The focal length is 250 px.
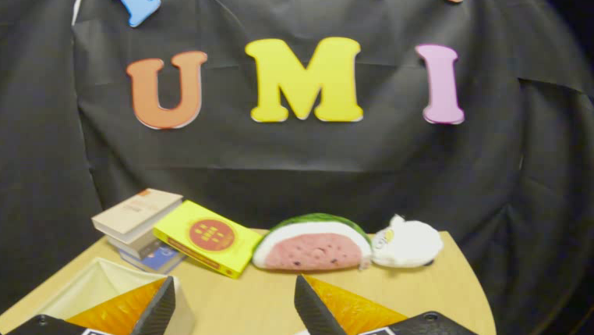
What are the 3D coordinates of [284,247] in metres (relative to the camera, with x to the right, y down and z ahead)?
(-0.022, 0.216, 0.573)

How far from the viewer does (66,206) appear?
2.296 feet

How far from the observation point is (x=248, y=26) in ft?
2.26

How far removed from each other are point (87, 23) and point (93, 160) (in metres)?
0.74

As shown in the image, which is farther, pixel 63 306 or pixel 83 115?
pixel 83 115

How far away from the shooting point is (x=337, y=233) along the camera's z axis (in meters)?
0.58

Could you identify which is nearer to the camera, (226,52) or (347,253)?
(347,253)

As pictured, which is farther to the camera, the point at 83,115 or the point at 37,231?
the point at 83,115

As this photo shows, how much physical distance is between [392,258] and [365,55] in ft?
2.21

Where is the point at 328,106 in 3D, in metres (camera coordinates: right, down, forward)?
(0.105, -0.216, 0.768)

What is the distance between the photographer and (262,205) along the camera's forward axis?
0.87 m

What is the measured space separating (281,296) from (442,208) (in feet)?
2.39

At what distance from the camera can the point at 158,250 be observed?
0.57 m

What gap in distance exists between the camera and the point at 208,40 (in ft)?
2.31

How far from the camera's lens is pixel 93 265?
32.7cm

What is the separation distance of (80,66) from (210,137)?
722mm

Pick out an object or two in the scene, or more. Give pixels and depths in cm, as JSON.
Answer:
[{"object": "watermelon-slice plush", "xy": [314, 244], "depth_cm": 57.3}, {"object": "translucent storage box", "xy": [100, 285], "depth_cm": 33.2}, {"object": "yellow box", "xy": [207, 238], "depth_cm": 59.1}, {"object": "white plush", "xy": [408, 243], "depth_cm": 56.4}]

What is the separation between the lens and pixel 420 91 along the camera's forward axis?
73.3 cm
